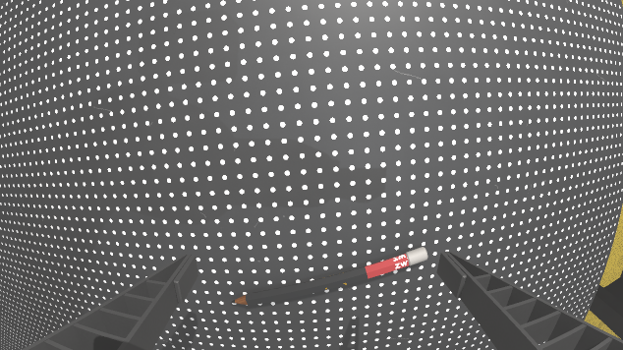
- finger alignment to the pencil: 1.7 cm right, 5.4 cm down
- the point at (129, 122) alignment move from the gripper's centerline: 12.9 cm left, 5.5 cm up
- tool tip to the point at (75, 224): 22.3 cm
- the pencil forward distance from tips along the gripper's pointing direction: 7.4 cm
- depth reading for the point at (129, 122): 19.0 cm
